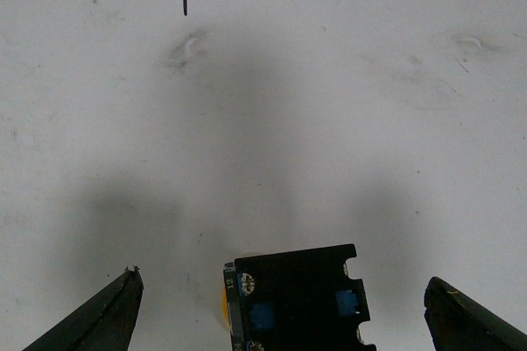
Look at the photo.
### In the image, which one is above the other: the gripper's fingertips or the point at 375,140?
The point at 375,140.

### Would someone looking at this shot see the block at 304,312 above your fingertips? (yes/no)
No.

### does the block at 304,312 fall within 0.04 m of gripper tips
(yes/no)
Yes.

